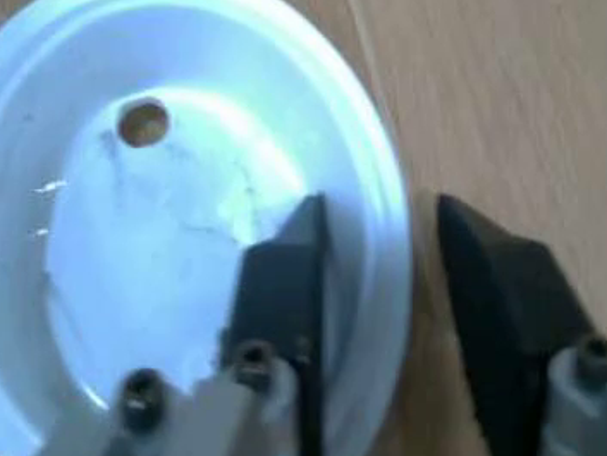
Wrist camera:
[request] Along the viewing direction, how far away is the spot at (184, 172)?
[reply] Around 15.4 centimetres.
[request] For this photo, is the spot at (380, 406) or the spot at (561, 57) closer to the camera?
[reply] The spot at (380, 406), I think.
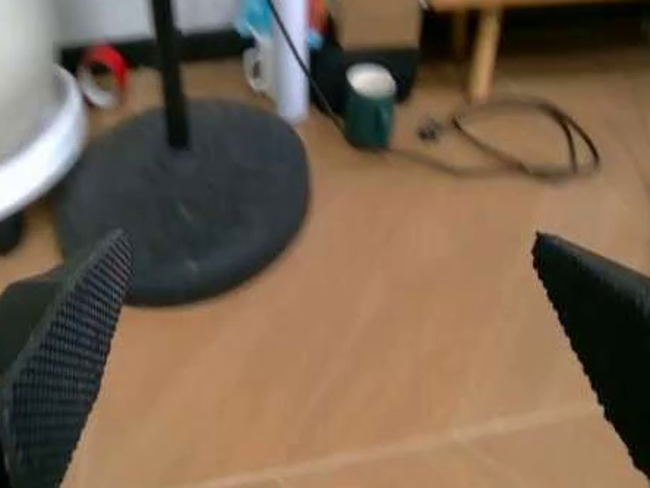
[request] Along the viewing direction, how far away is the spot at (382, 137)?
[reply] Around 86.5 centimetres.
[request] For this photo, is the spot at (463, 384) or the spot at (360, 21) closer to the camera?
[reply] The spot at (463, 384), I think.
